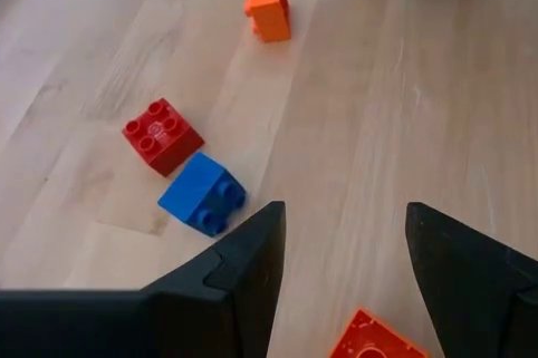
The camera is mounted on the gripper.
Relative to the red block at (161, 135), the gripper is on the right.
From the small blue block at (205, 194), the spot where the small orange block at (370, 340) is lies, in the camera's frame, 7.2 centimeters to the right, 5.4 centimeters down and 2.8 centimeters back.
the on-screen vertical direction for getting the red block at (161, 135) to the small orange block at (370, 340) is down
